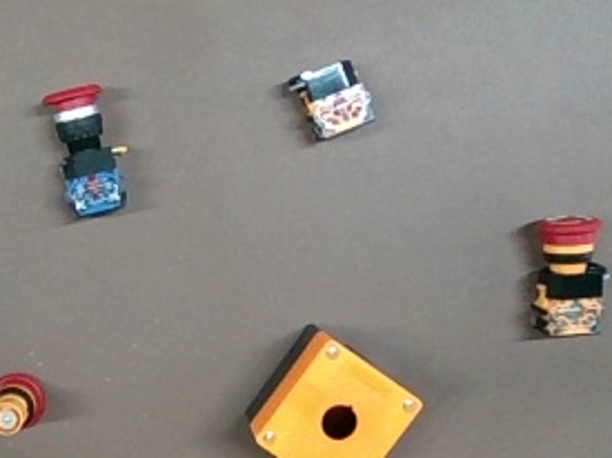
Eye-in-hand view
How far from the camera would you say the orange cube located at column 337, row 414 is?
(A) 21 in
(B) 11 in
A
Tell me the distance between the camera and point column 74, row 174.
(A) 13 in
(B) 20 in
(C) 32 in
B
depth of point column 437, row 439
(A) 23 in
(B) 45 in
A
what is distance of point column 403, row 443 to the camera
(A) 7 in
(B) 23 in
(C) 13 in
B
Next, the distance between the orange cube located at column 337, row 414 and point column 179, row 339.
(A) 2 in
(B) 4 in
(C) 3 in
B
How far from the camera would you say point column 432, row 41 is?
(A) 81 in
(B) 43 in
(C) 12 in
(D) 23 in
D
